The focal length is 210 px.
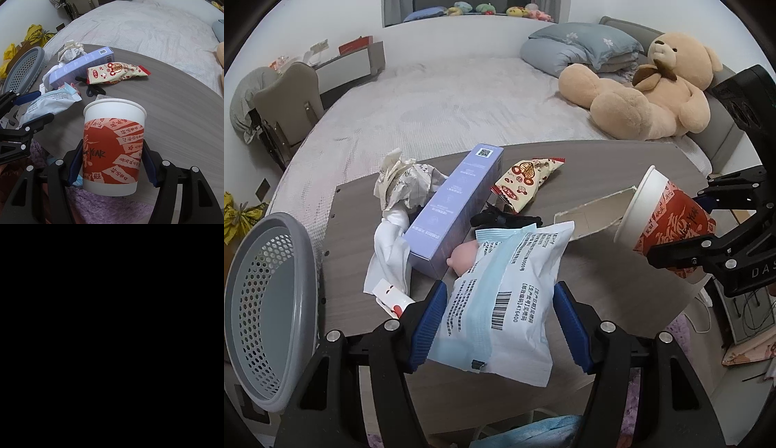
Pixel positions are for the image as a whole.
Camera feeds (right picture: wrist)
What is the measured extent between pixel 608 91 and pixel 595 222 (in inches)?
22.34

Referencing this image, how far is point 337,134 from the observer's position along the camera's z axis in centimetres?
50.7

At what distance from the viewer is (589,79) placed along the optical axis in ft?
1.95

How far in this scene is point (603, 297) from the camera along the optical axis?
7.09 inches

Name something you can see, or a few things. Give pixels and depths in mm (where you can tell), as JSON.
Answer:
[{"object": "grey basket", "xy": [269, 303]}, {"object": "purple box", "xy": [455, 210], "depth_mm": 172}, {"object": "snack bag", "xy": [528, 182], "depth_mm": 223}, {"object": "grey table", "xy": [586, 193], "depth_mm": 257}]

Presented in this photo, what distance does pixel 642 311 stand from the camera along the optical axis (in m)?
0.17

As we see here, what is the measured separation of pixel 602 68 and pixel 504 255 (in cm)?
139.5

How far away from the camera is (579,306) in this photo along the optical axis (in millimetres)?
89

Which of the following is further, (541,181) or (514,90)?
(514,90)

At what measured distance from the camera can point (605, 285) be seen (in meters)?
0.19

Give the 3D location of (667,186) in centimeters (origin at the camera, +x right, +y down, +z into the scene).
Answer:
(12.0, -3.2, 11.6)

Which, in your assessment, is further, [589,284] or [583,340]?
[589,284]

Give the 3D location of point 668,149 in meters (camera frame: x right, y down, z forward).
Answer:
(0.439, -0.213, 0.389)

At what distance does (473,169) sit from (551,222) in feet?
0.33

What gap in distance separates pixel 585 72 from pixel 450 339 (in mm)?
896

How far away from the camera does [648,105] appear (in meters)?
0.41

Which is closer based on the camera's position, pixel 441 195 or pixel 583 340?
pixel 583 340

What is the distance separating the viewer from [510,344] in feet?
0.29
